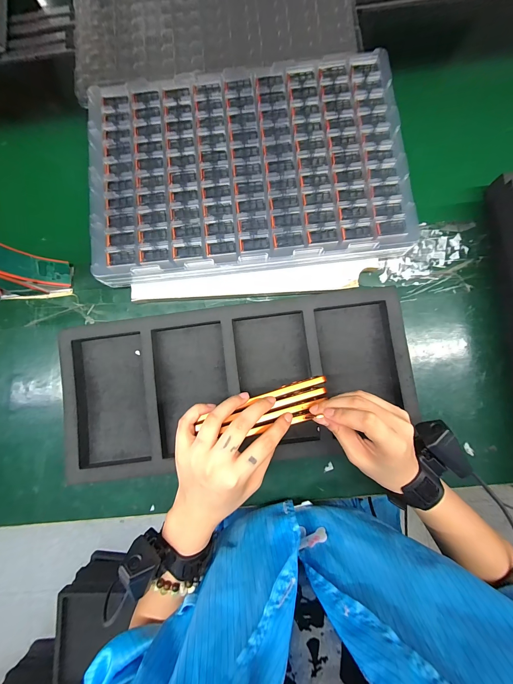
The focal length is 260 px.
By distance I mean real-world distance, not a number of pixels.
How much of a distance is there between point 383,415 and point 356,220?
263 millimetres

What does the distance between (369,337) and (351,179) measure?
0.739ft

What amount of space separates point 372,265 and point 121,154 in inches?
15.95

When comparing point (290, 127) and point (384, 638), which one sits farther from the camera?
point (290, 127)

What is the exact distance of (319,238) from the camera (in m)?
0.36

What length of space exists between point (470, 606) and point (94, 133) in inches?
27.02

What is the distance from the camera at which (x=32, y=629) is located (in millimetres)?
1120

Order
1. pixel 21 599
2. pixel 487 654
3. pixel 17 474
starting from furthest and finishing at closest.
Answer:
pixel 21 599 > pixel 17 474 > pixel 487 654

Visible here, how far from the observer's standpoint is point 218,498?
248 mm

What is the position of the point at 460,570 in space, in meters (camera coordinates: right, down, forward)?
(0.178, 0.200, 0.229)

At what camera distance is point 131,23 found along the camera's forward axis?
16.85 inches

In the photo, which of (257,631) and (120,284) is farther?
(120,284)

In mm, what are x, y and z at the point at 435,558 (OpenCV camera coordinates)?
(167, 202, 244)

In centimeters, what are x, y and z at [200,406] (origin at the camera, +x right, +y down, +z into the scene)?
(-5.8, 6.8, 27.3)

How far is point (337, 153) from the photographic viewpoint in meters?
0.37

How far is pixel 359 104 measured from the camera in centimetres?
38.2

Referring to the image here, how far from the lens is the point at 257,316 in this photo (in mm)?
375

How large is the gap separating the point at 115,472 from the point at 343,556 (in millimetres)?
296

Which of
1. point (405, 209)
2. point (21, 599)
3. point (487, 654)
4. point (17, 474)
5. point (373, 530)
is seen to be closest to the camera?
point (487, 654)

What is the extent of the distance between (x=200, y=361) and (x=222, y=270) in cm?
13.7

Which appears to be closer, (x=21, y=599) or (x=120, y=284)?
(x=120, y=284)

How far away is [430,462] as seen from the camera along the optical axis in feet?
0.95

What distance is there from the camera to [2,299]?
42.0 centimetres
